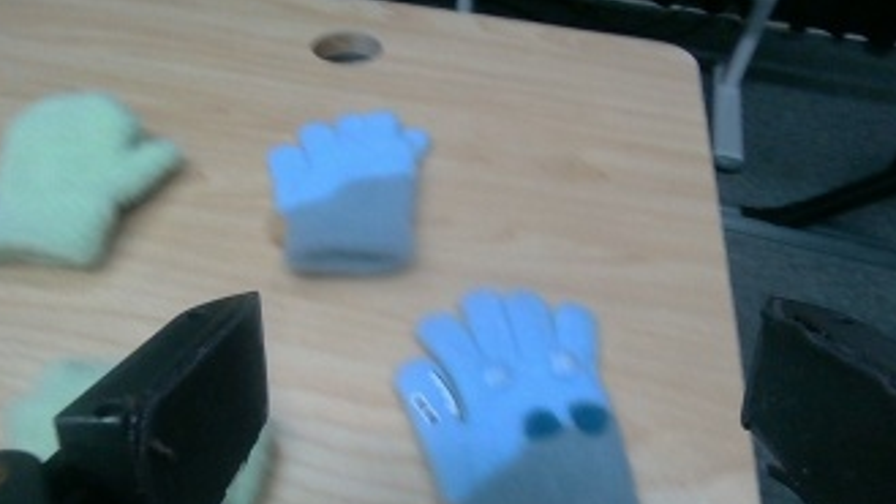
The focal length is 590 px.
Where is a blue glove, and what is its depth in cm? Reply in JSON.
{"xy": [347, 194], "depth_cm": 29.3}
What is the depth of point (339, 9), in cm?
46.5
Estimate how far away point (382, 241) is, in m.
0.264
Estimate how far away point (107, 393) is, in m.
0.065
